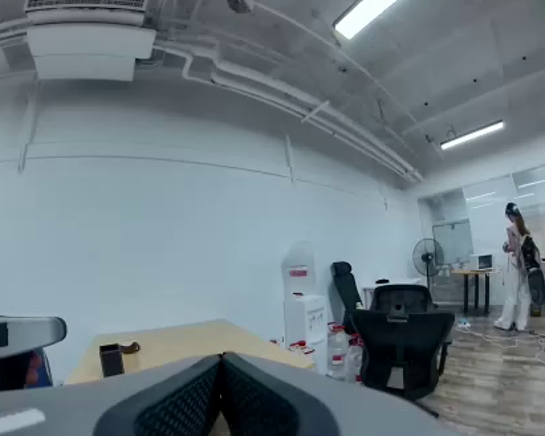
**Can you tell me which is farther away, pixel [171, 212] or pixel [273, 308]?**
pixel [273, 308]

**is pixel [402, 202] further away than 2 metres from cam**
yes

**What's the depth to pixel [292, 199]? (in meters)**
2.36

**Camera-to-pixel [369, 98] range? (in meters)**
3.27

**How far is pixel [292, 199] to pixel [402, 202]? (in meters)**
3.70

**How far away from the viewer does pixel [338, 309] sit? (in meters)**
2.40

**What is the distance between the camera and pixel [333, 282]? (in meters)**
2.44

**Please give distance of pixel [338, 309] from pixel [273, 308]. (in meters)**
1.05

